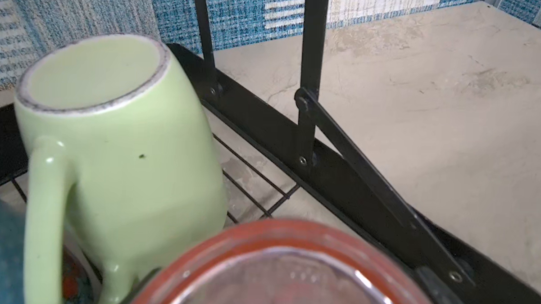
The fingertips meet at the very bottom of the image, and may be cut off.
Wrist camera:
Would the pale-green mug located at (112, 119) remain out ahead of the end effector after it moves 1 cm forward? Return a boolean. True
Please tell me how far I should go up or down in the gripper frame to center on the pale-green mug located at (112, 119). Up: 3.9 cm.
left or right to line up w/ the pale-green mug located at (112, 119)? Left.
